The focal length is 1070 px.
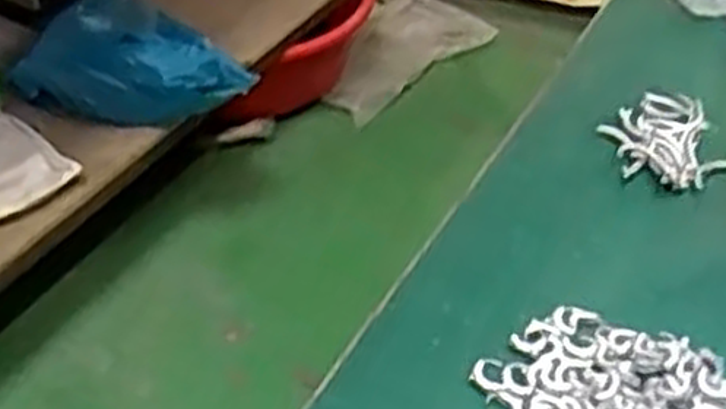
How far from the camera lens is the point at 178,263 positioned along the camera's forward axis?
140.9 centimetres

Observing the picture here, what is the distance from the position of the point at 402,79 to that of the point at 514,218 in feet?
4.09

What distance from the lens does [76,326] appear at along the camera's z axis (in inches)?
51.30

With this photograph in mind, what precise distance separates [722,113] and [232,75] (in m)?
0.85

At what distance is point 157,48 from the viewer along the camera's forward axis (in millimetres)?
1277

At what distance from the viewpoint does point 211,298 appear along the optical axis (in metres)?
1.39

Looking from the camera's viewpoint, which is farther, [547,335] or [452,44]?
[452,44]

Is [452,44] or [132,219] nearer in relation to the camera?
[132,219]

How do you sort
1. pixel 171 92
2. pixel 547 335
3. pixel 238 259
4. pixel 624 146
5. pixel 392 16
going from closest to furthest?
pixel 547 335 < pixel 624 146 < pixel 171 92 < pixel 238 259 < pixel 392 16

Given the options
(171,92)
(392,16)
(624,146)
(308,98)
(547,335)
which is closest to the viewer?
(547,335)

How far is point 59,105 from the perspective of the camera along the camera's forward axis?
51.66 inches

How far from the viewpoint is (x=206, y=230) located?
1462 millimetres

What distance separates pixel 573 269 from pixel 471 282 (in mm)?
46

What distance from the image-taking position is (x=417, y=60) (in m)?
1.73

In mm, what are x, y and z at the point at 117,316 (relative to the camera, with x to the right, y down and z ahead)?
(-309, 141, 1326)

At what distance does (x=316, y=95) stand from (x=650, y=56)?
1139 millimetres

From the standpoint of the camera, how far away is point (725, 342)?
42.5 centimetres

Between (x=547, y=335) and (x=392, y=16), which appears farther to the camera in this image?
(x=392, y=16)

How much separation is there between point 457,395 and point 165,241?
1073 millimetres

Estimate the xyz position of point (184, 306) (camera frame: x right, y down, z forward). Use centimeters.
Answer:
(-23.0, 13.1, 136.5)

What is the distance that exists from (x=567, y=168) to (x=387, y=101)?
1.18 metres

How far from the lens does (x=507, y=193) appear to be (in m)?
0.49

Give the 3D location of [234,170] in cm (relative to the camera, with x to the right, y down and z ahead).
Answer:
(-19.0, -5.1, 156.9)
